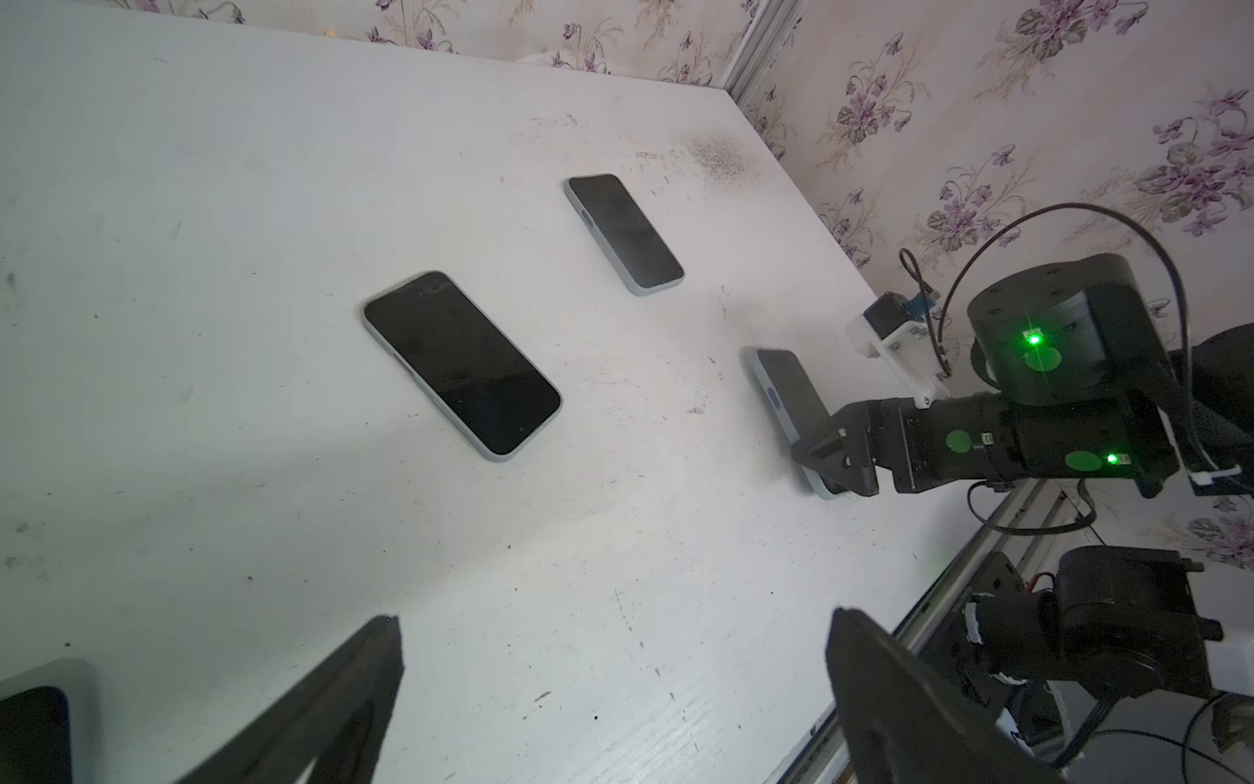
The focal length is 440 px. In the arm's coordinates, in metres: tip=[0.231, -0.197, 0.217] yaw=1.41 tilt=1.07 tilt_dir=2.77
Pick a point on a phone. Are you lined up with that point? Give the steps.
Phone: pixel (490, 390)
Spot straight below the gripper: (484, 671)
Gap right in the image ≈ -0.023 m
Gap up in the image ≈ 0.166 m
Image right, in the arm's axes = (cos(yaw), sin(yaw)) = (cos(1.41), sin(1.41)) = (0.160, 0.987)
Image up, in the arm's axes = (-sin(yaw), cos(yaw)) = (-0.987, 0.160)
Move = gap right × image right + gap up × image up = -0.023 × (0.160, 0.987) + 0.166 × (-0.987, 0.160) = (-0.168, 0.004) m
Target = tip + move = (0.231, -0.197) + (-0.168, 0.004) = (0.063, -0.193) m
Length of the move = √((-0.168)² + 0.004²) = 0.168 m
Lined up (within 0.02 m)? 0.168 ≥ 0.02, so no
